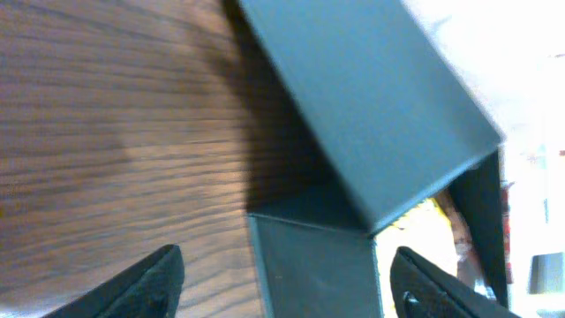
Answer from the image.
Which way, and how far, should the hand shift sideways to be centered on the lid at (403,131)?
It's 6 cm to the right.
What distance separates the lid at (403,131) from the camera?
Approximately 14 cm.
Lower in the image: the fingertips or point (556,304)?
In the image, point (556,304) appears lower than the fingertips.
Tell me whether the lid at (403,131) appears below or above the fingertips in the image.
The lid at (403,131) appears above the fingertips in the image.
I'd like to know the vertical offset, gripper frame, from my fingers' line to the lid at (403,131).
That's 2 cm up, gripper frame.
